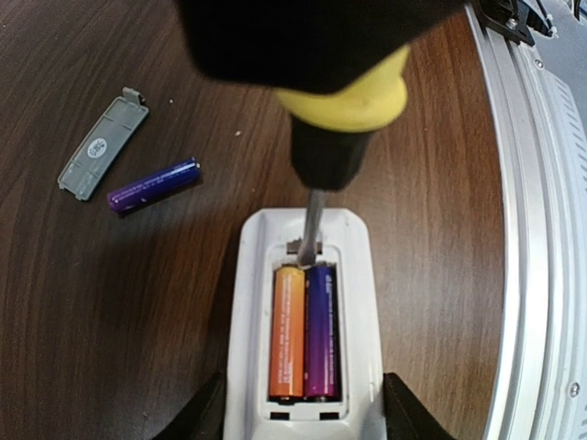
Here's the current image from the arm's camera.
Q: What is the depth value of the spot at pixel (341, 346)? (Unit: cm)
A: 9 cm
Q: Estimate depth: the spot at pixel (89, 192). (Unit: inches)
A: 5 in
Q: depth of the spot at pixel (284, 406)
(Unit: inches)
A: 3 in
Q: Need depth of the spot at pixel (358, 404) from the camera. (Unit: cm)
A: 8 cm
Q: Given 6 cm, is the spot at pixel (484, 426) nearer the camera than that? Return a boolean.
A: False
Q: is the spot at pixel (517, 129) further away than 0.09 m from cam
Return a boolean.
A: True
